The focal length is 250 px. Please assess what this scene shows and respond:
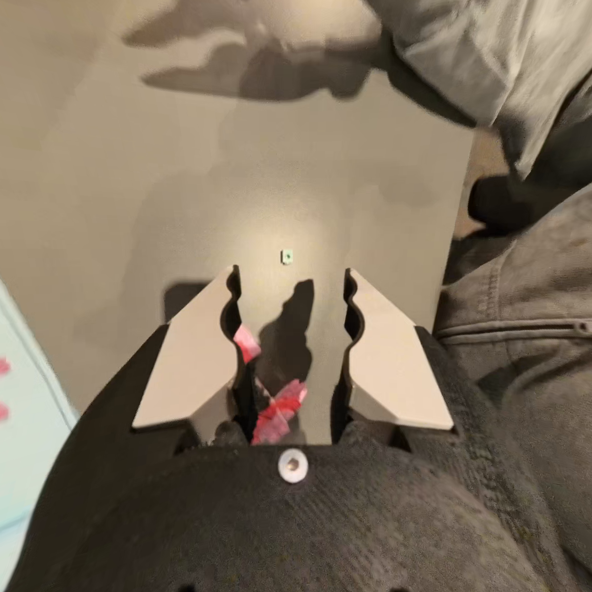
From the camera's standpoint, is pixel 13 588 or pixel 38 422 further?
pixel 38 422

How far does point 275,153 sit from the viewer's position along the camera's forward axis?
198 mm

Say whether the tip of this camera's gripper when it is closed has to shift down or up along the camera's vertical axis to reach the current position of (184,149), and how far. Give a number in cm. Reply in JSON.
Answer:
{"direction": "up", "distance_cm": 9.3}

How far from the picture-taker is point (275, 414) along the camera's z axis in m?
0.18

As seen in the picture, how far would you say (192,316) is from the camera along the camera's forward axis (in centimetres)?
9.6

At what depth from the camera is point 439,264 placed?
23.5cm

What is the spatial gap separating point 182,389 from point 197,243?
14.3 centimetres

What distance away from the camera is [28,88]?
6.36 inches

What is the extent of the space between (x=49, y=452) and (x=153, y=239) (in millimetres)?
164

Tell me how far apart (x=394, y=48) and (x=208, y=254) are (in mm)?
238

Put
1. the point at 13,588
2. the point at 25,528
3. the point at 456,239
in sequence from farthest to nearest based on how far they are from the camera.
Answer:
the point at 456,239 → the point at 25,528 → the point at 13,588

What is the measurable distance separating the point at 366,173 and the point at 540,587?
9.21 inches

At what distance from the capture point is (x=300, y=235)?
0.21 m

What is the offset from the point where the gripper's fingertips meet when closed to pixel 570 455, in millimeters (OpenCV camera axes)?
(178, 119, 9)

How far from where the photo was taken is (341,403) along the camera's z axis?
0.22 m

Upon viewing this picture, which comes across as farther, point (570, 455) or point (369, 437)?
point (570, 455)

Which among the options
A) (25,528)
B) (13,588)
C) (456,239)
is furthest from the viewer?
(456,239)

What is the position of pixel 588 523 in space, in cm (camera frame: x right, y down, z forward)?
(18.3, 14.2, 15.5)

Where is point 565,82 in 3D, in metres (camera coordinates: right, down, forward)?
(0.224, -0.178, 0.207)

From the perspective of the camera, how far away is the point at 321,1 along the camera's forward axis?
0.20 metres

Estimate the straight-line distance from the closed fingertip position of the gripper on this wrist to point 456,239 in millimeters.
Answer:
281

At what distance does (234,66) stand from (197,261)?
15.0cm

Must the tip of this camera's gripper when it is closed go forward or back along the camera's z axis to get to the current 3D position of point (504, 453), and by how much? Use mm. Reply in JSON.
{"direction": "back", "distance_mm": 96}

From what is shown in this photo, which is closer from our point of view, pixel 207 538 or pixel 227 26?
pixel 207 538

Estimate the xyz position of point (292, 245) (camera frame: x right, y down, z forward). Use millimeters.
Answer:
(-3, -42, 205)

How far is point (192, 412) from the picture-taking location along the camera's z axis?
63mm

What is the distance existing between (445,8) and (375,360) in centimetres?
24.3
